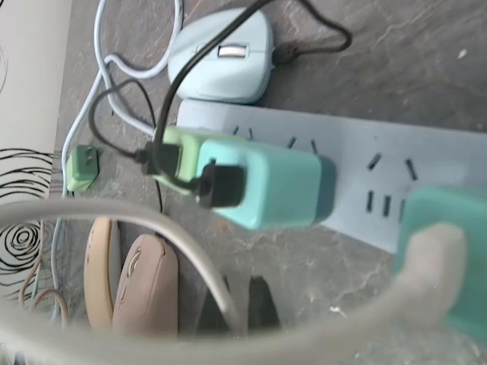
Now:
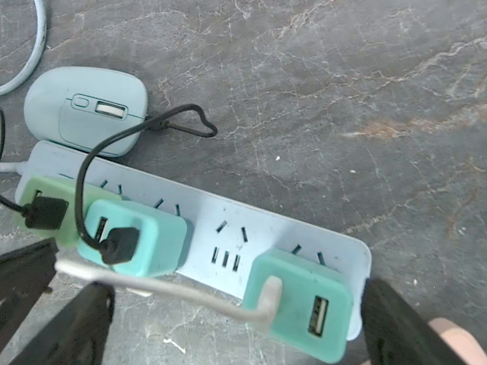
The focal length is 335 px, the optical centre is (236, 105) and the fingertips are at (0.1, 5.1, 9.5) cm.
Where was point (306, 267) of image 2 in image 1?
out of view
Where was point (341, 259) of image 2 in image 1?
out of view
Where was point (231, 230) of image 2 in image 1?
[390, 165]
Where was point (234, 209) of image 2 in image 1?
[391, 136]
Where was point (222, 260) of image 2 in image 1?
[382, 207]
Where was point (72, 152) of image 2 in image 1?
[206, 104]
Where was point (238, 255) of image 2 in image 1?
[405, 200]
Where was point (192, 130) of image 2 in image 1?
[324, 47]
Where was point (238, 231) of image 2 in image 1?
[401, 165]
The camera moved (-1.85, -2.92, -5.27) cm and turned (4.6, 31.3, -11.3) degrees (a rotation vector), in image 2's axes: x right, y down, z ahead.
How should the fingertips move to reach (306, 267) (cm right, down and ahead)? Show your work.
Same point in image 1: out of view, so can't triangulate
Depth ≈ 13.5 cm
Right of the camera ≈ 2.8 cm
Down from the camera ≈ 6.1 cm
Offset = (right, down, depth) - fingertips = (2.8, 6.1, 13.5) - (0.1, 5.1, 9.5) = (2.7, 1.0, 4.0) cm
Would closing now pinch that exact spot? no
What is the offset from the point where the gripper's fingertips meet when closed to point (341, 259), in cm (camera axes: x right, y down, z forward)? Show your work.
Same point in image 1: out of view, so can't triangulate
Depth ≈ 16.9 cm
Right of the camera ≈ 5.3 cm
Down from the camera ≈ 7.3 cm
Offset = (right, down, depth) - fingertips = (5.3, 7.3, 16.9) - (0.1, 5.1, 9.5) = (5.2, 2.2, 7.4) cm
Would closing now pinch that exact spot? no
